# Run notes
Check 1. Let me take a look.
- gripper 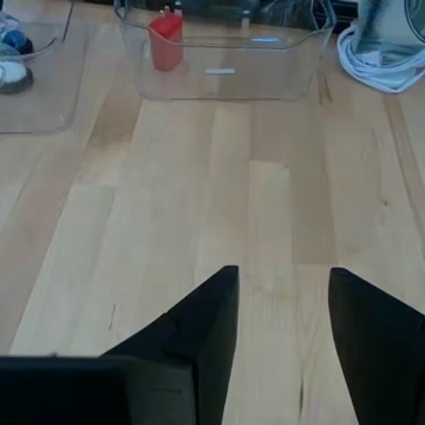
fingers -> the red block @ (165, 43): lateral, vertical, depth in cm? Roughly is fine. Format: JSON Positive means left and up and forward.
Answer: {"left_cm": 10, "up_cm": 9, "forward_cm": 37}
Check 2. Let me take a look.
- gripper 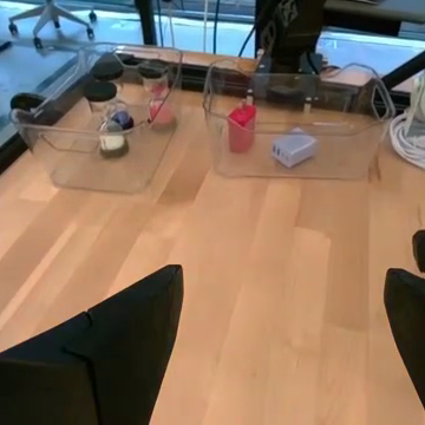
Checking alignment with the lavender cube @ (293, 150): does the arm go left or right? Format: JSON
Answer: {"estimate": "right"}
